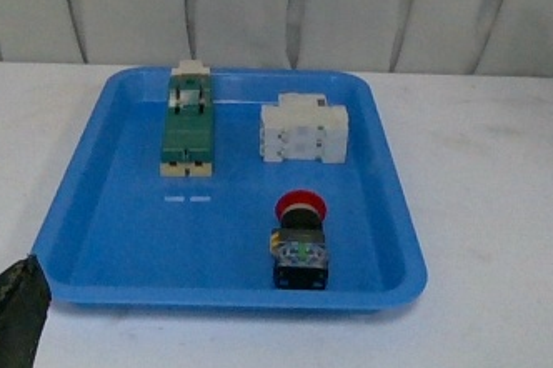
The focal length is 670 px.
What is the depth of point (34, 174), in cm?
57.7
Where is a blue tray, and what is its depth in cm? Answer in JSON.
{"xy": [132, 237], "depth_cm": 50.5}
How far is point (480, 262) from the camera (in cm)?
49.1
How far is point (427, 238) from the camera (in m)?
0.512
